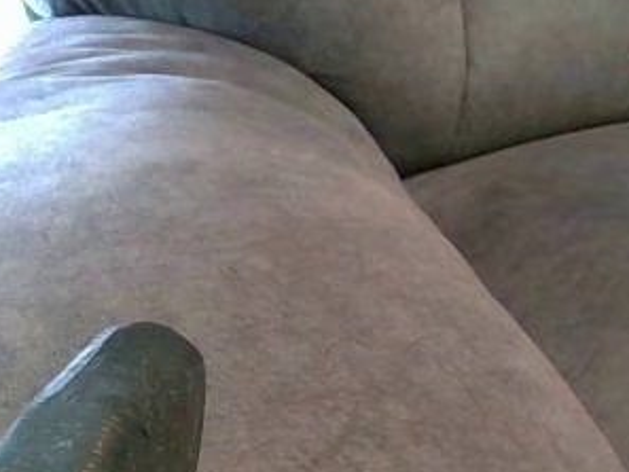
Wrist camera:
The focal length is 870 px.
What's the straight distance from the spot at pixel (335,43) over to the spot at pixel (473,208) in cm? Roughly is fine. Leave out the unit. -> 15
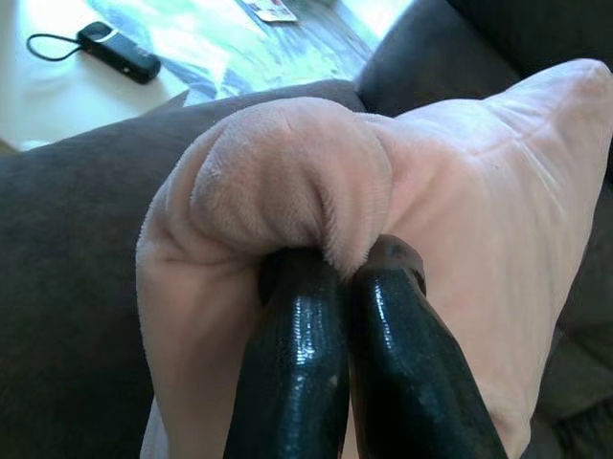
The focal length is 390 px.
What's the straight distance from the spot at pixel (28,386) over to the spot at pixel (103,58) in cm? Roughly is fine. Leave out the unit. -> 62
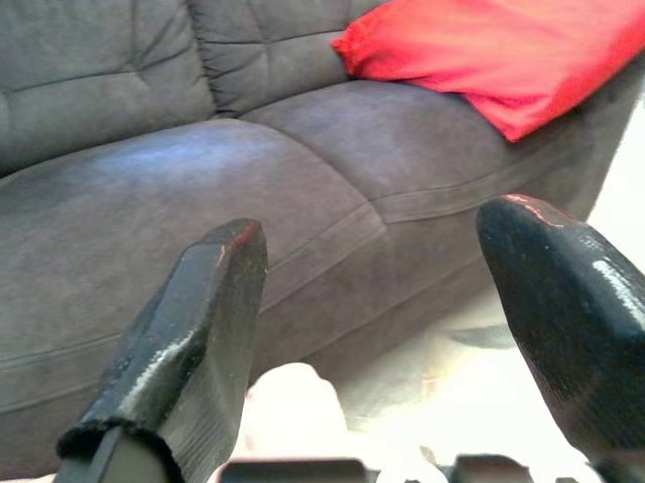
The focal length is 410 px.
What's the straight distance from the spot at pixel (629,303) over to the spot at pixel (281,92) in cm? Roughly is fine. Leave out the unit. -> 94
